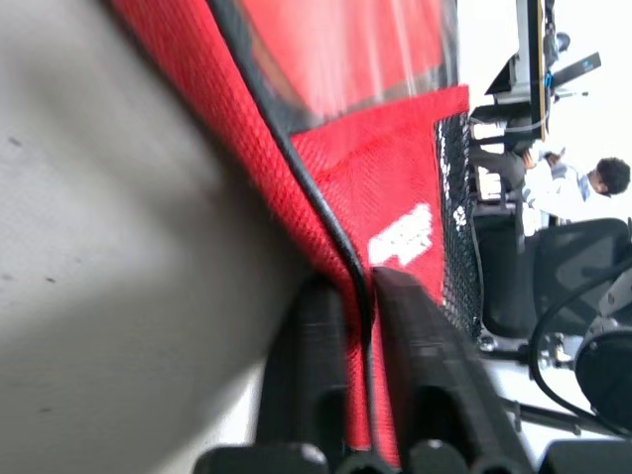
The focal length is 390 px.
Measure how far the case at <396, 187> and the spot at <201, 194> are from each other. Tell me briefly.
My estimate is 67 millimetres.

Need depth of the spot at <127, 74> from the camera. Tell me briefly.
The depth is 67 millimetres.

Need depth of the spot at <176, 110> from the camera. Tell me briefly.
Maybe 70 millimetres.

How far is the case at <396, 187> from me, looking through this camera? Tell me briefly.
About 124 millimetres.

